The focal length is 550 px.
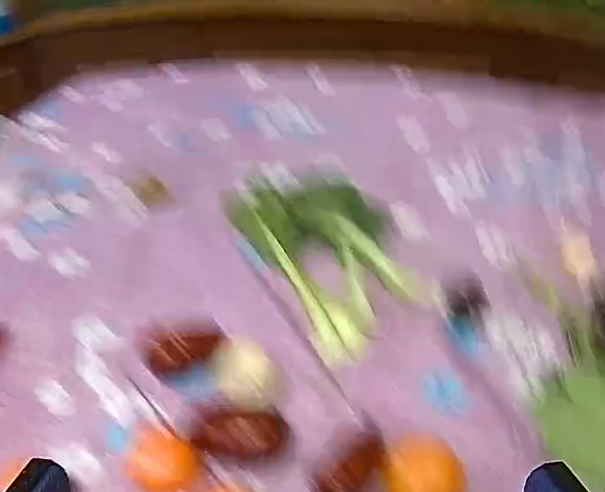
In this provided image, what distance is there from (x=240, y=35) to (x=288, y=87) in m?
0.733

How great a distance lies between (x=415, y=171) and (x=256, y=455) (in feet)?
1.034

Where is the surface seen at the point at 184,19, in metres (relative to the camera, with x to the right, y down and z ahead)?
(-0.290, -0.573, 1.265)

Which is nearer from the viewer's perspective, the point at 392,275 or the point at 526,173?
the point at 392,275

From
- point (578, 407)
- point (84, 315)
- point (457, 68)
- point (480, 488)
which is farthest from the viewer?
point (457, 68)

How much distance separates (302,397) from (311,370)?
0.018m

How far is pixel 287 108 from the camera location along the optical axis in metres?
0.593

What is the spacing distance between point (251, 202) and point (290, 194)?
31 mm

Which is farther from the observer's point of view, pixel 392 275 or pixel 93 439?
pixel 392 275

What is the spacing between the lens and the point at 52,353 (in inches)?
12.37

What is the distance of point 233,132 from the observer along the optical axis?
550 mm

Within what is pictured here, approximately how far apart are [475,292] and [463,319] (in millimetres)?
19

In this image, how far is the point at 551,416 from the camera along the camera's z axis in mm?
264

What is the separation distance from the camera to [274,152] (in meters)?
0.513

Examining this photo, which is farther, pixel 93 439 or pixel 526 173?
pixel 526 173

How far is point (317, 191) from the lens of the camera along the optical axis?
412 mm

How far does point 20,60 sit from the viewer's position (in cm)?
135.8

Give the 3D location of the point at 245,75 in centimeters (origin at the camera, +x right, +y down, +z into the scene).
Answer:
(-7.2, -22.0, 67.5)

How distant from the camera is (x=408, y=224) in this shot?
1.358 feet

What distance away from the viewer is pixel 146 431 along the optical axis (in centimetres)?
26.7

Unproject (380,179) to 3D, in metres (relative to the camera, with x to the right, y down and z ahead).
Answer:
(0.067, -0.058, 0.469)

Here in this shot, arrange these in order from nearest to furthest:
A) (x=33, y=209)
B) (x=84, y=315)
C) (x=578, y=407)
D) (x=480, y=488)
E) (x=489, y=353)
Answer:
(x=480, y=488)
(x=578, y=407)
(x=489, y=353)
(x=84, y=315)
(x=33, y=209)

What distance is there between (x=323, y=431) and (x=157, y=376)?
0.098m
